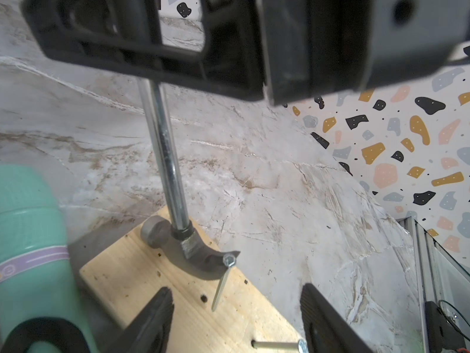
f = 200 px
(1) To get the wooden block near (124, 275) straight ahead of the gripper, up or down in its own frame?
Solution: down
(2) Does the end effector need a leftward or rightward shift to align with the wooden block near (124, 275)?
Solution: left
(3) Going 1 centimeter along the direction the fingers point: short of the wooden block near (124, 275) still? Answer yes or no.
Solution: yes
